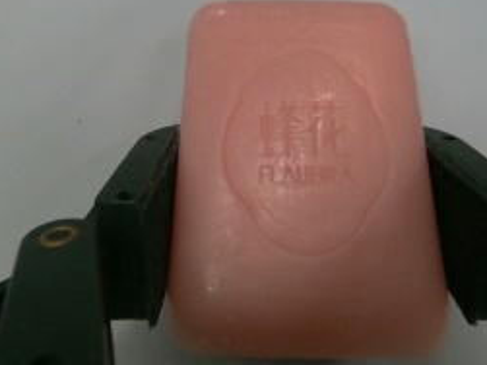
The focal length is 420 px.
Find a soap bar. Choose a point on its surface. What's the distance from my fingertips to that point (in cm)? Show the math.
Where the fingertips would meet: pixel (286, 160), depth ≈ 11.4 cm
Soap bar: pixel (309, 181), depth ≈ 7.2 cm
Forward = object depth − fingertip depth = 7.2 − 11.4 = -4.2 cm
Right of the fingertips ≈ 0.0 cm
Down from the fingertips ≈ 0.1 cm
Distance = √(forward² + right² + down²) = √((-4.2)² + 0.0² + 0.1²) = 4.2 cm
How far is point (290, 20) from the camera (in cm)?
8.2
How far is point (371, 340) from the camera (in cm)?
6.8
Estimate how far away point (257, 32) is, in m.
0.081
